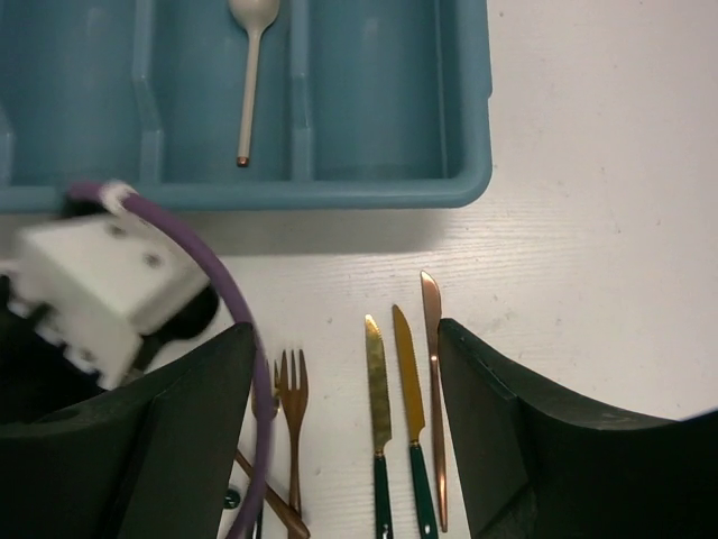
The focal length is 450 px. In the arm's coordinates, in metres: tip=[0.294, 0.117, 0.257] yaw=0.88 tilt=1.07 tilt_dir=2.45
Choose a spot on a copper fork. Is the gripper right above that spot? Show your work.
Copper fork: pixel (295, 395)
Where the gripper would land: (358, 348)
Error right in the picture ~ -0.053 m
Error up in the picture ~ -0.038 m
Picture right, in the arm's axes = (cos(yaw), sin(yaw)) = (cos(0.88), sin(0.88)) = (0.637, 0.771)
Picture up, in the arm's axes = (-sin(yaw), cos(yaw)) = (-0.771, 0.637)
Move = error right * picture right + error up * picture up = -0.053 * (0.637, 0.771) + (-0.038) * (-0.771, 0.637) = (-0.004, -0.065) m
Target = tip + move = (0.294, 0.117) + (-0.004, -0.065) = (0.290, 0.052) m
Length of the move = sqrt((-0.004)**2 + (-0.065)**2) = 0.065 m
Lined up (within 0.02 m)? 0.065 >= 0.02, so no
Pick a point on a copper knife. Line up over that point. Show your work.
Copper knife: pixel (430, 289)
Where the gripper would land: (358, 348)
Error right in the picture ~ 0.062 m
Error up in the picture ~ 0.050 m
Picture right, in the arm's axes = (cos(yaw), sin(yaw)) = (cos(0.88), sin(0.88)) = (0.637, 0.771)
Picture up, in the arm's axes = (-sin(yaw), cos(yaw)) = (-0.771, 0.637)
Move = error right * picture right + error up * picture up = 0.062 * (0.637, 0.771) + 0.050 * (-0.771, 0.637) = (0.001, 0.080) m
Target = tip + move = (0.294, 0.117) + (0.001, 0.080) = (0.295, 0.197) m
Length of the move = sqrt(0.001**2 + 0.080**2) = 0.080 m
Lined up to begin with (within 0.02 m)? 0.080 >= 0.02, so no
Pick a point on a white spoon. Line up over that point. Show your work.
White spoon: pixel (255, 16)
Where the gripper would land: (358, 348)
Error right in the picture ~ -0.088 m
Error up in the picture ~ 0.287 m
Picture right, in the arm's axes = (cos(yaw), sin(yaw)) = (cos(0.88), sin(0.88)) = (0.637, 0.771)
Picture up, in the arm's axes = (-sin(yaw), cos(yaw)) = (-0.771, 0.637)
Move = error right * picture right + error up * picture up = -0.088 * (0.637, 0.771) + 0.287 * (-0.771, 0.637) = (-0.277, 0.115) m
Target = tip + move = (0.294, 0.117) + (-0.277, 0.115) = (0.017, 0.232) m
Length of the move = sqrt((-0.277)**2 + 0.115**2) = 0.300 m
Lined up to begin with (within 0.02 m)? 0.300 >= 0.02, so no
